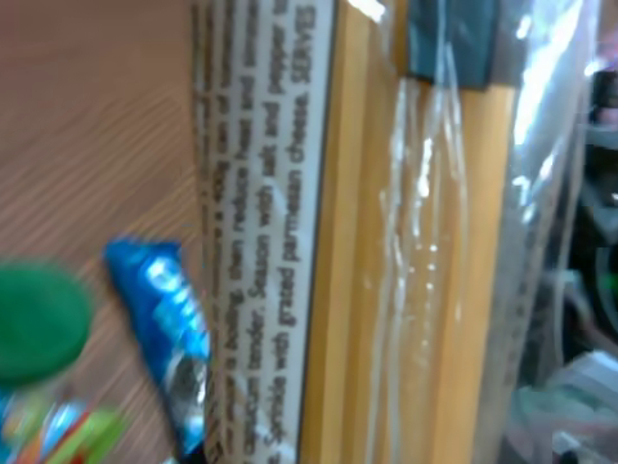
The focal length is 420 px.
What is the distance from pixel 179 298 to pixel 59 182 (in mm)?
165

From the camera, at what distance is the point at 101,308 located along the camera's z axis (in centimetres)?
33.1

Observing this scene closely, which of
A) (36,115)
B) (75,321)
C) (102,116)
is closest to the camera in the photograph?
(75,321)

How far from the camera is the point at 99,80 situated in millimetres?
502

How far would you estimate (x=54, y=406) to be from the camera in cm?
22.0

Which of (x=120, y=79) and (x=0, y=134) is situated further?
(x=120, y=79)

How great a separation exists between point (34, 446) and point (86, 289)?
0.465ft

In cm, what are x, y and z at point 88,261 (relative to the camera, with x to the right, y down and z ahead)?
(-17.6, 2.3, 35.1)

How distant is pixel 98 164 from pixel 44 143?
0.150 ft

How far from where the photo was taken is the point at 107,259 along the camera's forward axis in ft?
1.127

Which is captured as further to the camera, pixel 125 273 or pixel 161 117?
pixel 161 117

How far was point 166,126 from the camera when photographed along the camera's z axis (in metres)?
0.511

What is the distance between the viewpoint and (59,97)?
45.1 cm

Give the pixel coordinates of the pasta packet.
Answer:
[424,258]

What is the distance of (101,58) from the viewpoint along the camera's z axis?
0.529 metres

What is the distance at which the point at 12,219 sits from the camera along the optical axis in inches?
13.44

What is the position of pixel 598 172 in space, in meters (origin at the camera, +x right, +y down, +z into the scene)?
(0.157, -0.033, 0.212)

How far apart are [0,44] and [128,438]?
534 millimetres
